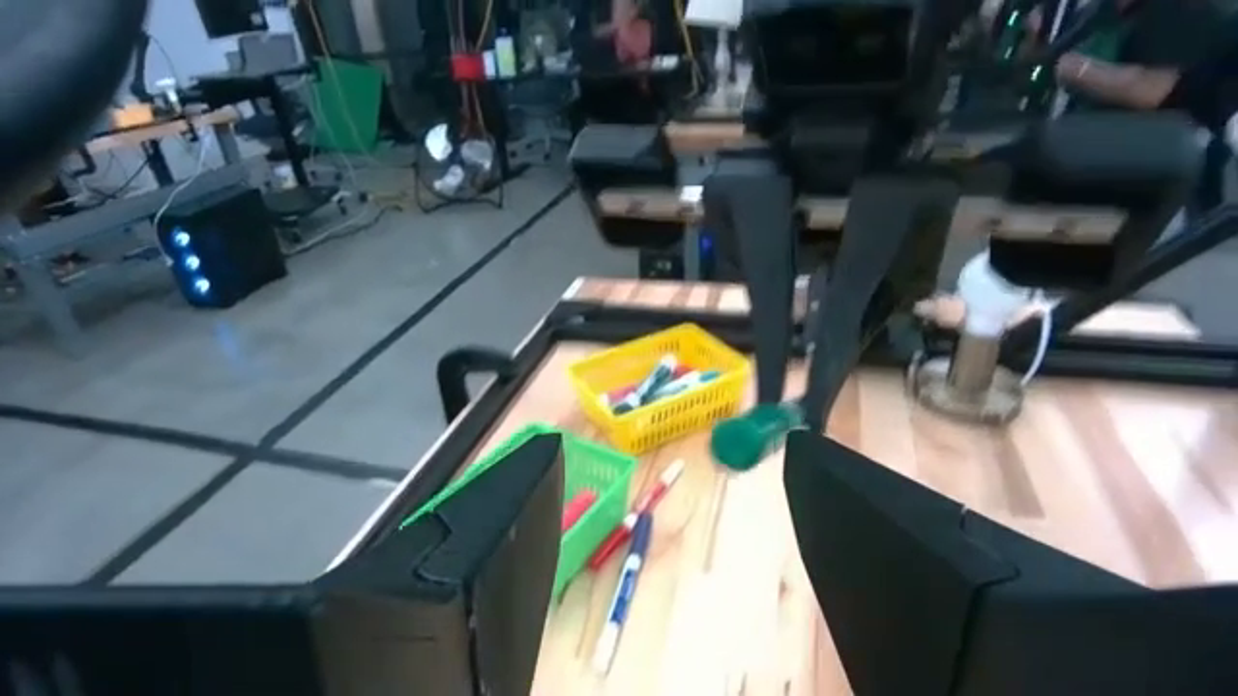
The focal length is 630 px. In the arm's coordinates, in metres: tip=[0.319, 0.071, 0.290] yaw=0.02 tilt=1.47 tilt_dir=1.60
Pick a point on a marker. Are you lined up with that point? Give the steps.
Marker: at (608, 640)
Where the gripper would land if lowered vertically: below the picture
Gap right in the picture ~ -0.055 m
Gap up in the picture ~ 0.199 m
Picture right, in the arm's axes = (cos(yaw), sin(yaw)) = (cos(0.02), sin(0.02)) = (1.000, 0.020)
Picture up, in the arm's axes = (-sin(yaw), cos(yaw)) = (-0.020, 1.000)
Move = gap right * picture right + gap up * picture up = -0.055 * (1.000, 0.020) + 0.199 * (-0.020, 1.000) = (-0.059, 0.198) m
Goal = tip + move = (0.319, 0.071) + (-0.059, 0.198) = (0.260, 0.269) m
Distance to move = sqrt((-0.059)**2 + 0.198**2) = 0.207 m
Lined up (within 0.02 m)? 0.207 >= 0.02, so no
